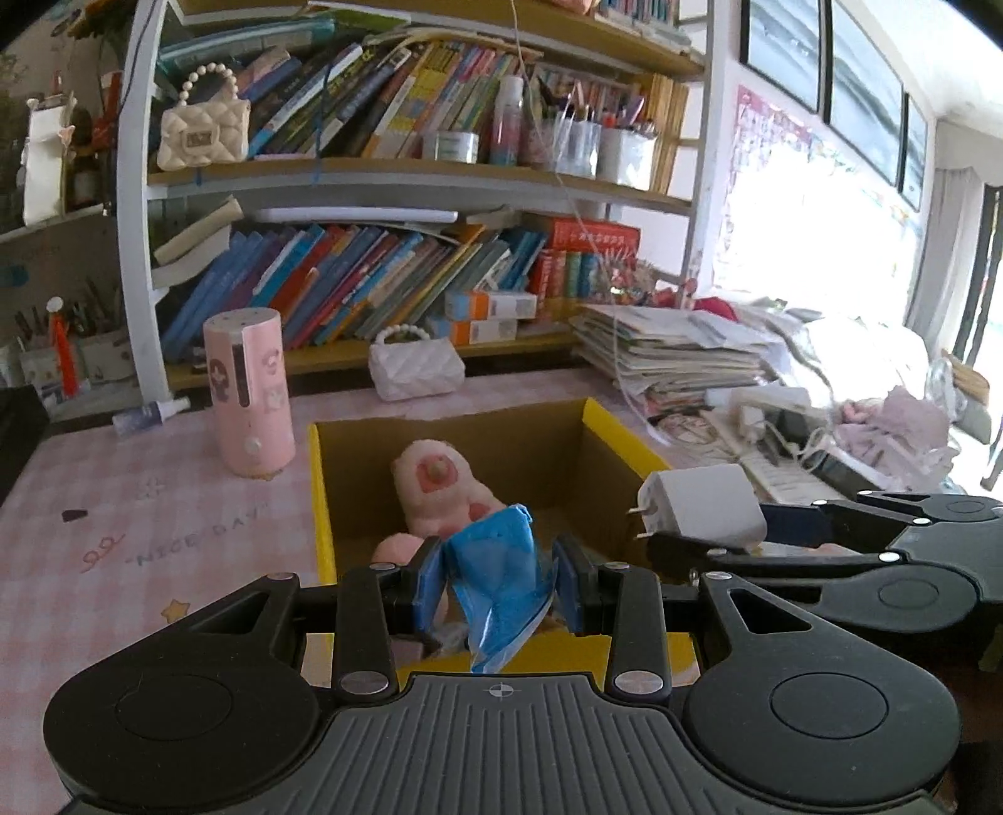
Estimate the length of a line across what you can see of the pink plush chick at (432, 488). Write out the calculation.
Real span ≈ 5.6 cm
Edges: (402, 505), (470, 469)
Apparent span = √((470 − 402)² + (505 − 469)²) = 77 px
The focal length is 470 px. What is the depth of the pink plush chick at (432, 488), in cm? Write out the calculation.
Depth = focal length × real span / apparent span = 470 × 5.6 / 77 = 34.2 cm
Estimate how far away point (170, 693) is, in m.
0.05
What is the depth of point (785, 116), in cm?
109.7
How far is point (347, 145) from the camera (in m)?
0.56
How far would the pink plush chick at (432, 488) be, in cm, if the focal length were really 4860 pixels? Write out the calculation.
Depth = focal length × real span / apparent span = 4860 × 5.6 / 77 = 353.5 cm
